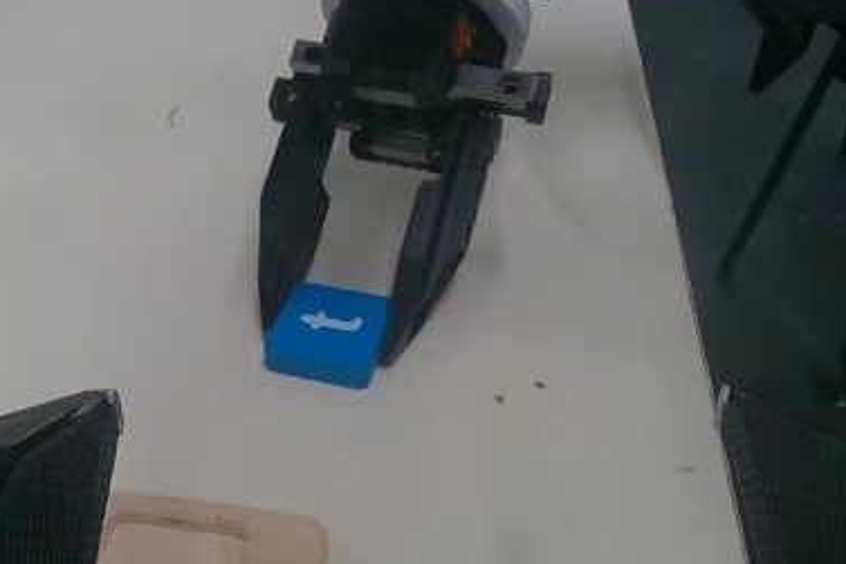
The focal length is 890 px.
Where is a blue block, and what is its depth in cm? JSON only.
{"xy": [328, 333], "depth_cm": 24.8}
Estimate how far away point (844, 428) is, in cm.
8.1
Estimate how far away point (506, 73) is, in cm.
24.9
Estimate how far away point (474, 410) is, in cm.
23.5
